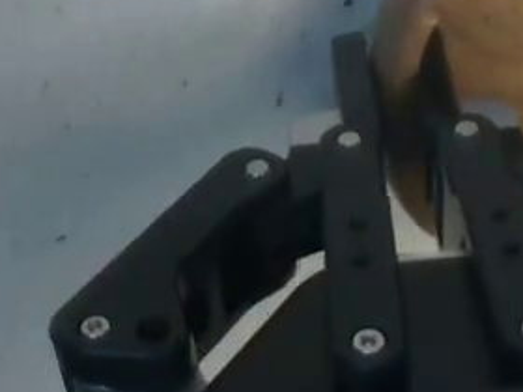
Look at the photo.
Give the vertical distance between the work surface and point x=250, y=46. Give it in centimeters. around 0.0 centimeters
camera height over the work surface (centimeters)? around 24.7 centimeters
